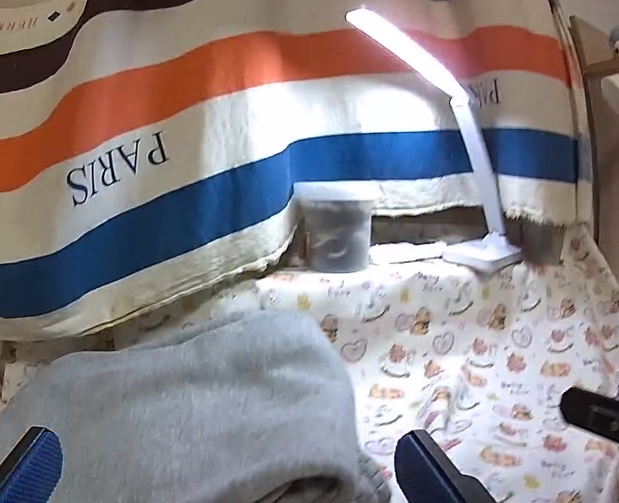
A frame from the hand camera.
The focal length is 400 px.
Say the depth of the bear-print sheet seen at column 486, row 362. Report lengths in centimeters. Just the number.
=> 50.3
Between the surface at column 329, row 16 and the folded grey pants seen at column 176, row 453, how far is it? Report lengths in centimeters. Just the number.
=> 51.4
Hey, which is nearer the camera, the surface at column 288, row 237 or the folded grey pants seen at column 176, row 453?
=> folded grey pants seen at column 176, row 453
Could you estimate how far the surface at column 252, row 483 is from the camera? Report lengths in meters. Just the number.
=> 0.147
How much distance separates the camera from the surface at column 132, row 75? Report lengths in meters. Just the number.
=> 0.346
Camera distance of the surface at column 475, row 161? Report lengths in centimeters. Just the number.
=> 51.1
